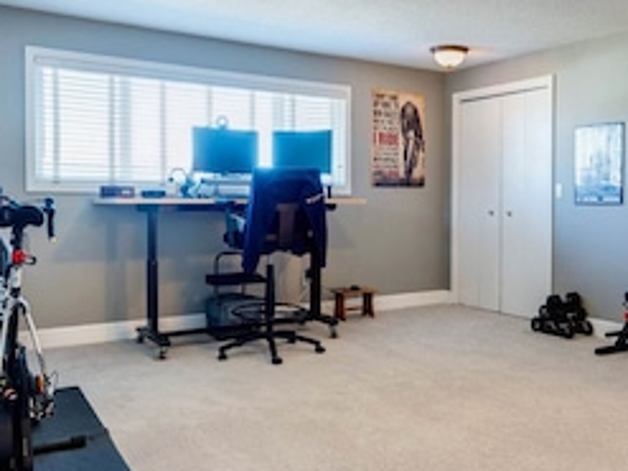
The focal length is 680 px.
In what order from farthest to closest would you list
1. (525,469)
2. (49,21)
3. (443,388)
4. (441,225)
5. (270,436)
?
1. (441,225)
2. (49,21)
3. (443,388)
4. (270,436)
5. (525,469)

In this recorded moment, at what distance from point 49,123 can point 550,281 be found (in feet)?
13.8

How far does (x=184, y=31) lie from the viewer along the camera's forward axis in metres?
5.68

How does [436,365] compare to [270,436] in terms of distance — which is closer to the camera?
[270,436]

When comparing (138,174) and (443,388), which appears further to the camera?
(138,174)

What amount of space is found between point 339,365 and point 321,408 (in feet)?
3.00

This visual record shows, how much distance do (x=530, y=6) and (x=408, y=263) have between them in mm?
3042

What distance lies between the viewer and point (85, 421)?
3563 mm

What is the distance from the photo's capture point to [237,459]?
2962 millimetres

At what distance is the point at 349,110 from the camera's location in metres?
6.47

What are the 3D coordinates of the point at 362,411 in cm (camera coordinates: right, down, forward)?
(28, 90, 353)

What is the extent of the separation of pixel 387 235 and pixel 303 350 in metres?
2.05

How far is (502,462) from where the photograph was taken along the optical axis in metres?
2.76

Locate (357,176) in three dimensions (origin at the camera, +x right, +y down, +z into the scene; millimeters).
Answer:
(475, -575, 6577)

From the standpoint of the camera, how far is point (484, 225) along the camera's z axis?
6568 mm

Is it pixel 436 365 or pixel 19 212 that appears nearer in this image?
pixel 19 212

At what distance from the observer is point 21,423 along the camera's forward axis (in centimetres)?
268

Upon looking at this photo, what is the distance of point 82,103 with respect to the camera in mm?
5479

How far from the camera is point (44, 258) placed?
210 inches

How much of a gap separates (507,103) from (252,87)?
7.76 feet

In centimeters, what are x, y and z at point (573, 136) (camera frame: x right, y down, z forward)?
(224, -85, 548)

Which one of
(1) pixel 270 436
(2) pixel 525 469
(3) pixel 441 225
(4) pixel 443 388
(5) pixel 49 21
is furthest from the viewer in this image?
(3) pixel 441 225

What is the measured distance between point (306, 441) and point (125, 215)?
9.91 ft
